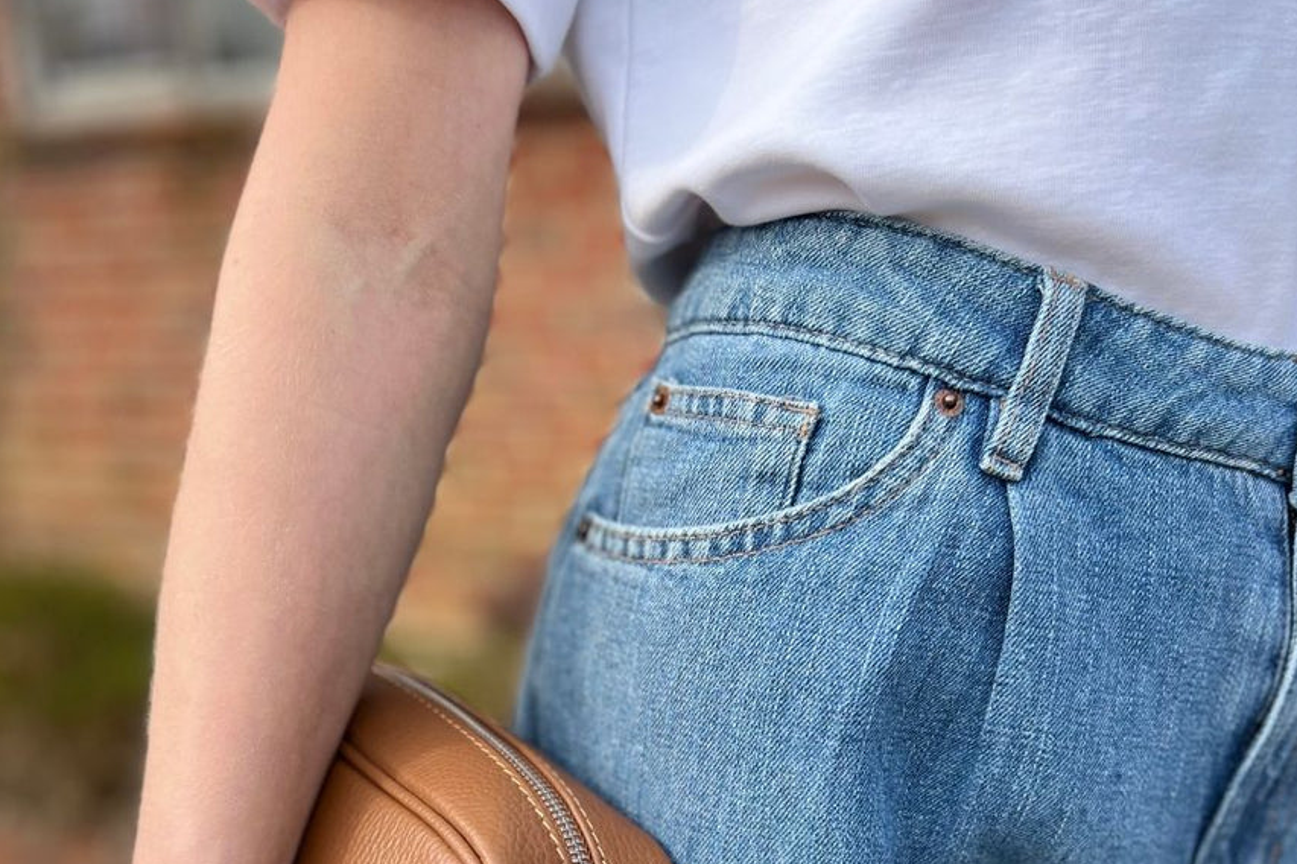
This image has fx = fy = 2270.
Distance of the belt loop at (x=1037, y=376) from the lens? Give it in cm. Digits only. 56.9
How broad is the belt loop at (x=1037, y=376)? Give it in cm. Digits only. 1.1
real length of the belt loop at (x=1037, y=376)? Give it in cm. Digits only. 5.3
